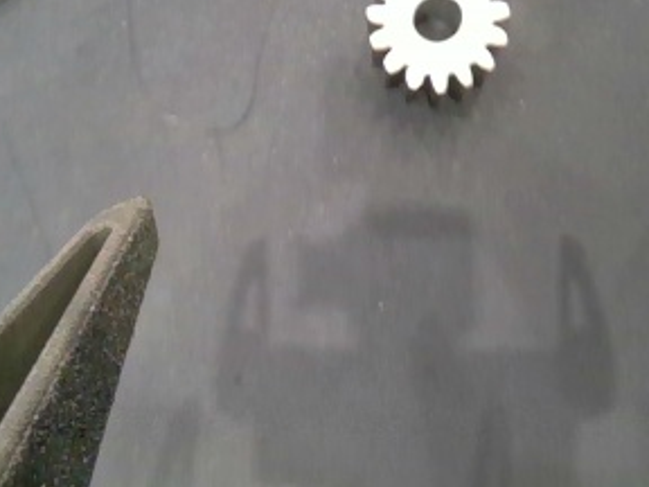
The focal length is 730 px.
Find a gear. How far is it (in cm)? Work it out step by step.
Location: (438, 16)
Edge pixels: (370, 22), (499, 22)
Apparent span = 499 - 370 = 129 px
Physical span ≈ 3.8 cm
Depth = focal length · physical span / apparent span = 730 · 3.8 / 129 = 21.5 cm
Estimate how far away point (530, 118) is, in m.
0.243
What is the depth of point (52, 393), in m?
0.086
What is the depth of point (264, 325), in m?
0.251
